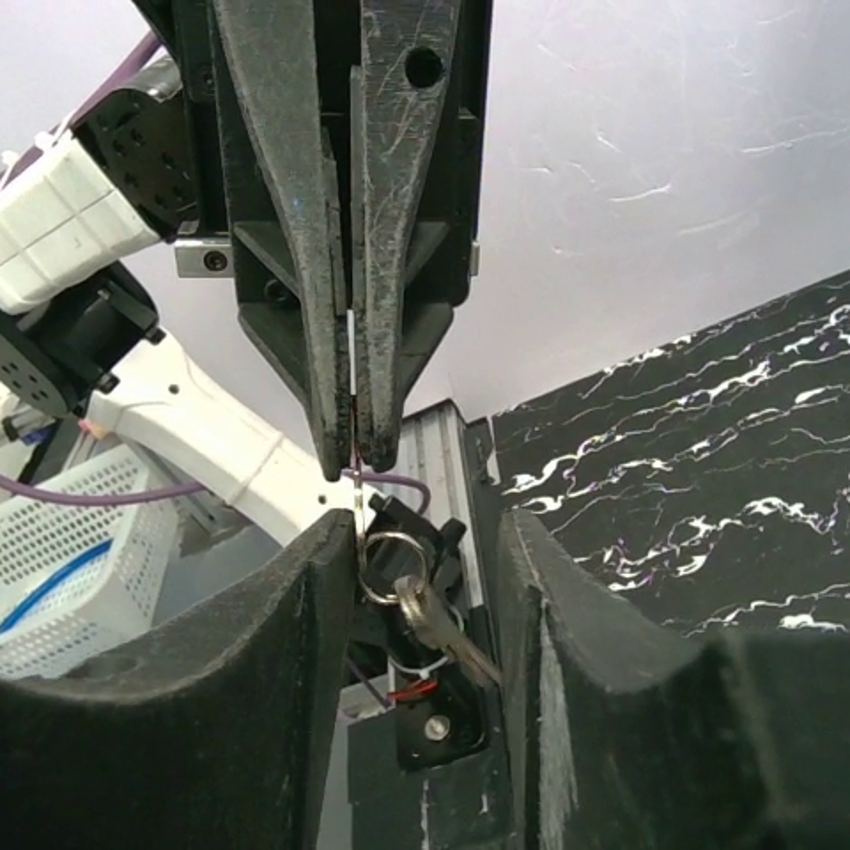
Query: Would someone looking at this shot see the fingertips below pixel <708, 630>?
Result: no
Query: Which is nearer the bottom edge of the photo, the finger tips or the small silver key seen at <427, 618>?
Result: the small silver key seen at <427, 618>
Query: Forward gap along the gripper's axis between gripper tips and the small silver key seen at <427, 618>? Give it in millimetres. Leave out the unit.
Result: 166
